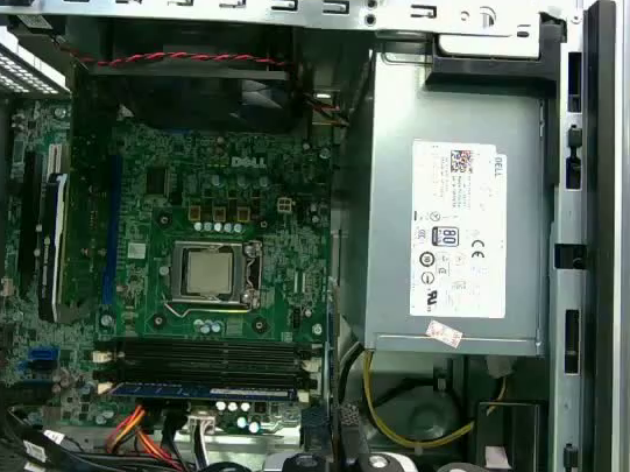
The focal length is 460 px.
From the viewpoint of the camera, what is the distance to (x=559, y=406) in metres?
0.196

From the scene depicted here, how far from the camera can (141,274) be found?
340mm

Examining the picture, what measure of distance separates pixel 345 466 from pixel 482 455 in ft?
0.389

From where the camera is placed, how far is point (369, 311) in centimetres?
20.5

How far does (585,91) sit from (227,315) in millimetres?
259

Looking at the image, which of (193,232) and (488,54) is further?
(193,232)

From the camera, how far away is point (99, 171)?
0.310 meters

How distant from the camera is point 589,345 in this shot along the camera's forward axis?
19.7 cm

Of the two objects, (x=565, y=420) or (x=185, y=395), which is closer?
(x=565, y=420)

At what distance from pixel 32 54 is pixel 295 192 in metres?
0.189

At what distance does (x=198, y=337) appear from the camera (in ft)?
1.113

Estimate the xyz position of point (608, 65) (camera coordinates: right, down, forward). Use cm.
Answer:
(12.4, -7.2, 19.6)

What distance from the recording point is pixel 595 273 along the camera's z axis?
0.197 metres

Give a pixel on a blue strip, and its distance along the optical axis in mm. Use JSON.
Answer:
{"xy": [204, 391], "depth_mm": 324}

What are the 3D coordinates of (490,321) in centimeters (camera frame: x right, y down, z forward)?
(7.8, 3.8, 20.6)

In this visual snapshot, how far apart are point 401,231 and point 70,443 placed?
250mm

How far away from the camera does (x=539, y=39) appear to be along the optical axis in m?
0.201

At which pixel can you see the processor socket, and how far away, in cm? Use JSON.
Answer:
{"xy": [210, 272], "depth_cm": 33.6}

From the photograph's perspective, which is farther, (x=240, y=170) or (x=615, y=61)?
(x=240, y=170)
